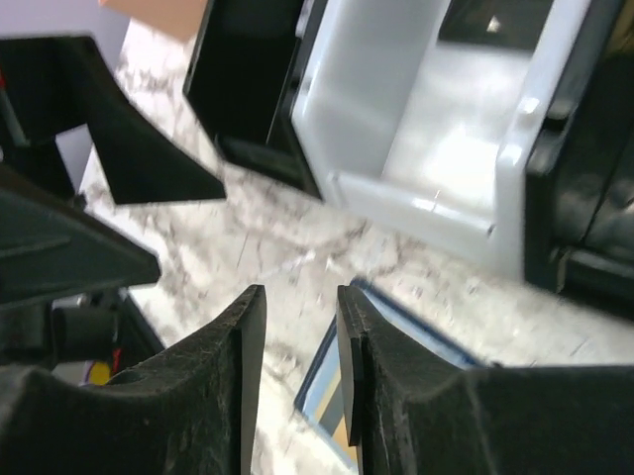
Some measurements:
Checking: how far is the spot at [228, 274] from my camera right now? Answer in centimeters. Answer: 37.2
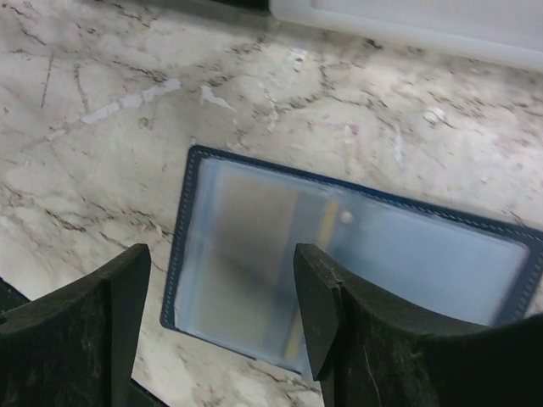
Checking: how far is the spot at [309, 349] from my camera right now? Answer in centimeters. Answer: 13.0
